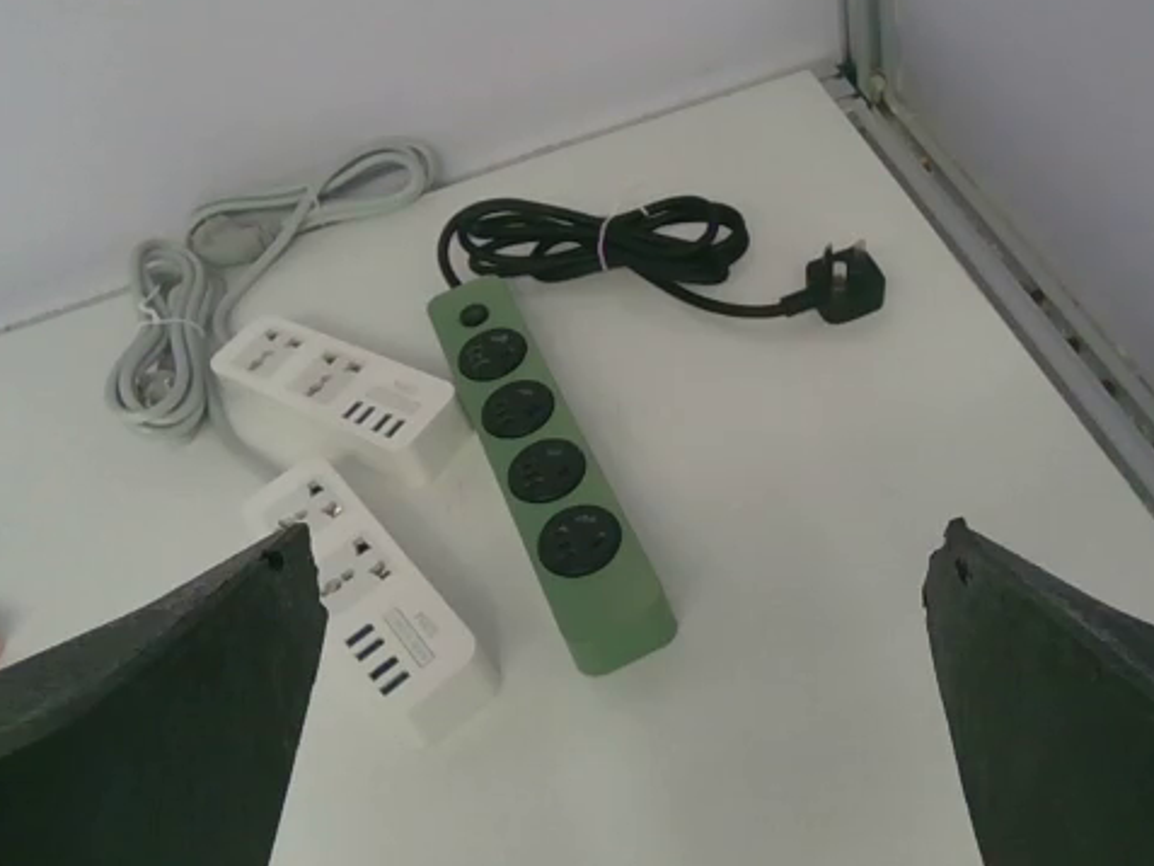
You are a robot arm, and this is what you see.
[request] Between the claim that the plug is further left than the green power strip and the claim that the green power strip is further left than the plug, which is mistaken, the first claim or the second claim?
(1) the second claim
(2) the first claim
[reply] (2) the first claim
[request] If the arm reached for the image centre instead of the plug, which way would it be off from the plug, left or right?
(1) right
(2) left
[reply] (2) left
